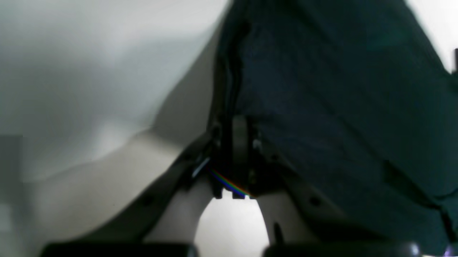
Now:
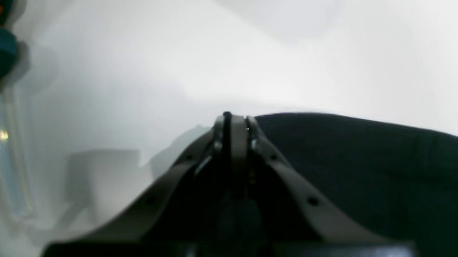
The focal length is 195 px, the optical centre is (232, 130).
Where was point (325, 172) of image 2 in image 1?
[348, 35]
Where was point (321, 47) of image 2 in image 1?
out of view
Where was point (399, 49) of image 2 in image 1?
out of view
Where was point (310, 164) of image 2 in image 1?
[341, 23]
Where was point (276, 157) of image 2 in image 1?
on the gripper
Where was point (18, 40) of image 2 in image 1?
out of view
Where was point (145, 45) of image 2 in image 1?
out of view
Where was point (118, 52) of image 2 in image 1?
out of view
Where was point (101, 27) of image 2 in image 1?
out of view
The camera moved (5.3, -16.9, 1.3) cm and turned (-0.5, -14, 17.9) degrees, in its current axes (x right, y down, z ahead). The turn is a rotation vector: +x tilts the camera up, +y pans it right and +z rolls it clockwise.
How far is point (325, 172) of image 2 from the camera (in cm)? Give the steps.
Same point in image 1: (348, 35)
Lens distortion: small
With the camera's turn undone = (348, 35) rotated by (0.5, 14, -17.9) degrees = (379, -30)
Disparity in y = -30 − 172 = -202 px
Pixels from centre = -30 − 130 = -160 px
Depth = (focal length × move down − pixels from centre × move ahead) / disparity = (195 × (-16.9) − (-160) × 1.3) / (-202) = (-3295.5 − (-208)) / (-202) = -3087.5 / (-202) = 15.3 cm
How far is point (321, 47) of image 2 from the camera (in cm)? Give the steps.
Same point in image 1: out of view, so can't triangulate
Estimated depth ≈ 16.8 cm
